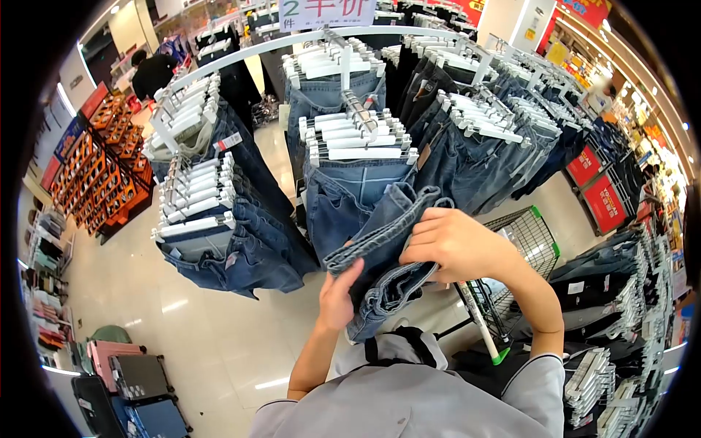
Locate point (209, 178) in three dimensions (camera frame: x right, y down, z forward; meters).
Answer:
(-0.442, -0.162, 0.529)

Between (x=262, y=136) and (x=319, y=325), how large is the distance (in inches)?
99.51

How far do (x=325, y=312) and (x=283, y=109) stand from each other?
2.205ft

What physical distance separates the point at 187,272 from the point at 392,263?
0.688 m

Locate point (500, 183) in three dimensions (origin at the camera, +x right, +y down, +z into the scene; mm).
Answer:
(943, -343, 1275)

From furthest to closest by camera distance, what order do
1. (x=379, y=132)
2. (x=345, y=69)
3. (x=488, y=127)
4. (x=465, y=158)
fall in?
(x=465, y=158) → (x=488, y=127) → (x=379, y=132) → (x=345, y=69)

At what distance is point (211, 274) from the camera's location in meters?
0.660

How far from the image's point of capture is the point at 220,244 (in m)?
0.605

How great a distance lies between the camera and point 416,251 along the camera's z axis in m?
0.250

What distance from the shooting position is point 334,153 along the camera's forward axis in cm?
58.3

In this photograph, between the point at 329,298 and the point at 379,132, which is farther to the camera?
the point at 379,132

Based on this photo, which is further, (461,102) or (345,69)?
(461,102)

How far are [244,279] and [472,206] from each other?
1.622 meters

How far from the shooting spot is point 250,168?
691 millimetres

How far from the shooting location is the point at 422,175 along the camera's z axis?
40.66 inches

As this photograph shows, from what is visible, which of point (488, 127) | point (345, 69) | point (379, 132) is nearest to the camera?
point (345, 69)

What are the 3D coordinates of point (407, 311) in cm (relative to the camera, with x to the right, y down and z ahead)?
(36.9, 61.6, 167.7)

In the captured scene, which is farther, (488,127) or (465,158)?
(465,158)

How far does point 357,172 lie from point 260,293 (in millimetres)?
1330

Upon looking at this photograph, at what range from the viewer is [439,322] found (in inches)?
61.06

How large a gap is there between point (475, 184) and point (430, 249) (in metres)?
1.044

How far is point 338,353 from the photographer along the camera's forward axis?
62.3cm

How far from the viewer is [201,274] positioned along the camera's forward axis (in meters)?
0.628
